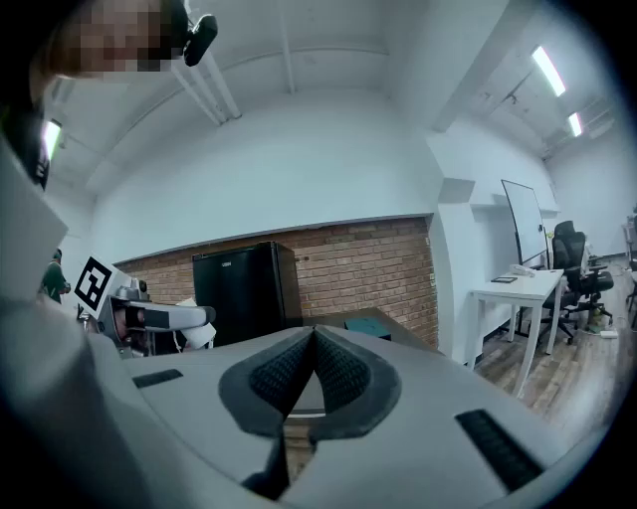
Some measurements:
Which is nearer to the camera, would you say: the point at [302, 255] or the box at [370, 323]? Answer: box at [370, 323]
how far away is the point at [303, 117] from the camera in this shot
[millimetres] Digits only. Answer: 1165
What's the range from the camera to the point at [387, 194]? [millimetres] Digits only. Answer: 1047
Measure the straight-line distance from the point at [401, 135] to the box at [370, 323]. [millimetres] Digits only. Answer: 1635
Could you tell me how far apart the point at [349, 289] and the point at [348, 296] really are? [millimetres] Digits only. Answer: 54
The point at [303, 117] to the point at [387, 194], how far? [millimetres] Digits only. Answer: 1095
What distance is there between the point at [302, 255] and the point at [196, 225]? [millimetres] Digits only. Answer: 934
